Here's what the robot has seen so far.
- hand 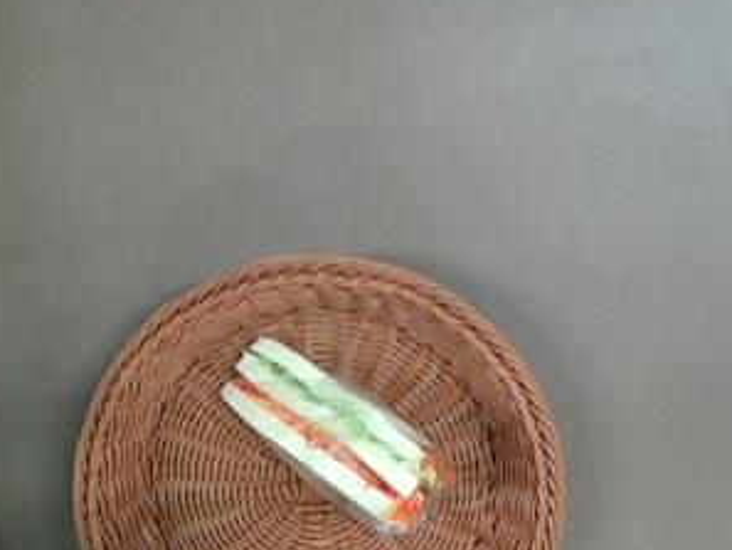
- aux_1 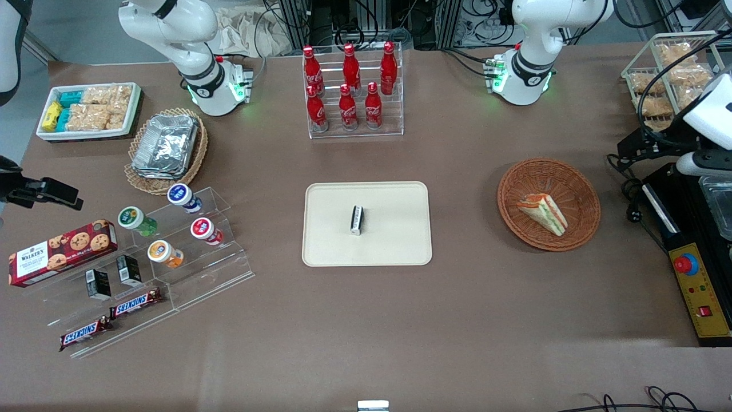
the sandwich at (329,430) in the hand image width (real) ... 5.2 centimeters
